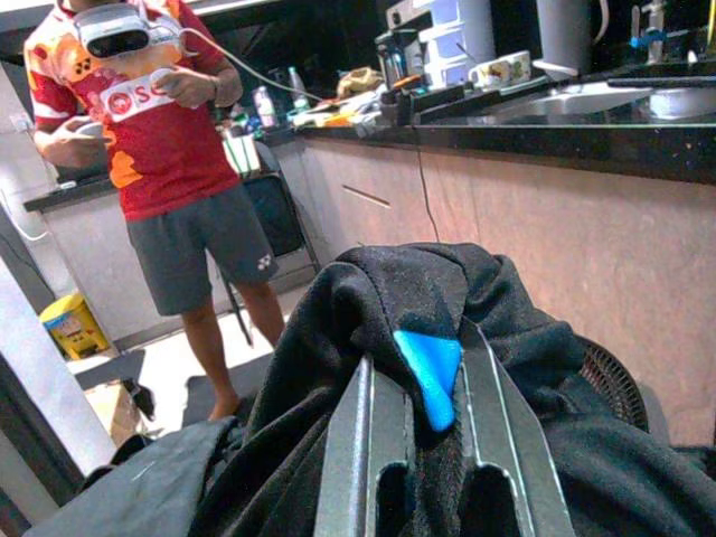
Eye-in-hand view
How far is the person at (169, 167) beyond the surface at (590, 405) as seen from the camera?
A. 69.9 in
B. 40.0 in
B.
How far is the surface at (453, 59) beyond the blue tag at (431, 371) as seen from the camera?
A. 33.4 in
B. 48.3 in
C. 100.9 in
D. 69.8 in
B.
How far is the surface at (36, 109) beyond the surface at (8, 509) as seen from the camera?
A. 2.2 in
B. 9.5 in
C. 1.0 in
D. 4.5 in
B.
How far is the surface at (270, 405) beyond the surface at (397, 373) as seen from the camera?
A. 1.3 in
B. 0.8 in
A.
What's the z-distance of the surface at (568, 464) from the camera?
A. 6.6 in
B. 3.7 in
B.
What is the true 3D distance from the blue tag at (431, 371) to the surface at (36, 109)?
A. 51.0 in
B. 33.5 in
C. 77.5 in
A.
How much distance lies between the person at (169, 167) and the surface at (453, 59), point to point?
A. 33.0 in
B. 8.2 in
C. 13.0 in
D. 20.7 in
A.
